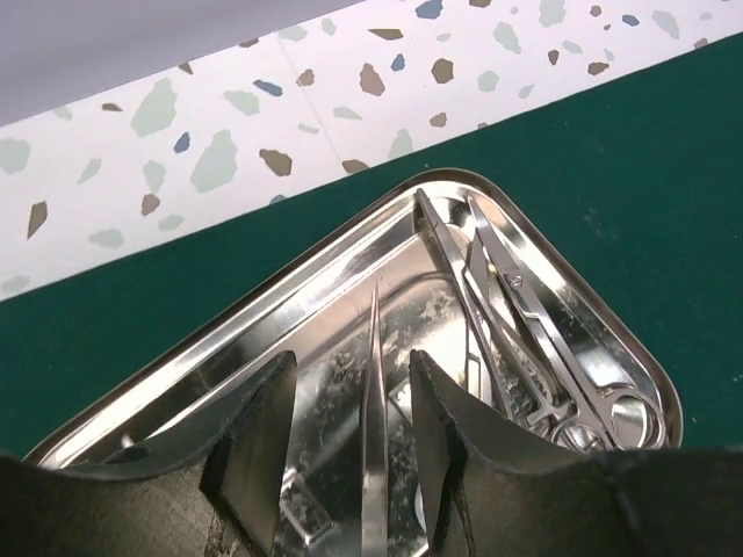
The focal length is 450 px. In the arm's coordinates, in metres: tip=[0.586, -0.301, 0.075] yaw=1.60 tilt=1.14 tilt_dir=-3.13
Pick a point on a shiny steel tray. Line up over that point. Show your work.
Shiny steel tray: at (310, 310)
Going straight down, the gripper lands at: (355, 372)
Gap right in the image ≈ -0.020 m
Gap up in the image ≈ 0.028 m
Image right, in the arm's axes = (cos(yaw), sin(yaw)) = (cos(1.60), sin(1.60)) = (-0.029, 1.000)
Image up, in the arm's axes = (-sin(yaw), cos(yaw)) = (-1.000, -0.029)
Move = gap right * image right + gap up * image up = -0.020 * (-0.029, 1.000) + 0.028 * (-1.000, -0.029) = (-0.027, -0.021) m
New position = tip + move = (0.586, -0.301) + (-0.027, -0.021) = (0.559, -0.322) m
Length of the move = sqrt((-0.027)^2 + (-0.021)^2) = 0.034 m
Lined up before moving (within 0.02 m)? 0.034 >= 0.02, so no
